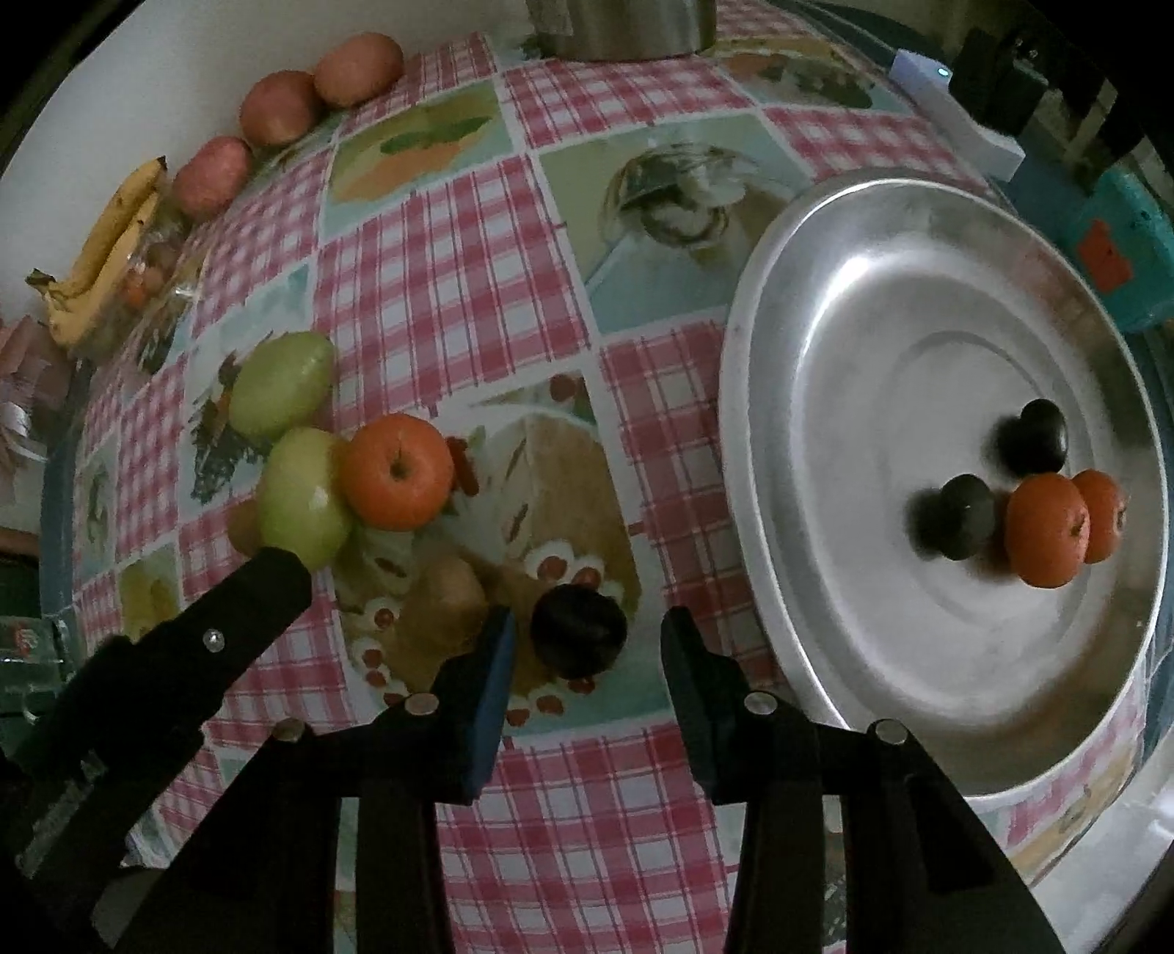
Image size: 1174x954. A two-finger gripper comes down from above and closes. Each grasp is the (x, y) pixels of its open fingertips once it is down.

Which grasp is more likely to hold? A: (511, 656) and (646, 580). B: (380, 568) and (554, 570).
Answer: A

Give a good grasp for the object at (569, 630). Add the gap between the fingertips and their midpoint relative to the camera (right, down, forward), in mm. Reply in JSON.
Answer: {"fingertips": [[528, 567], [632, 690]], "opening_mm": 50, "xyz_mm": [-2, 37, 132]}

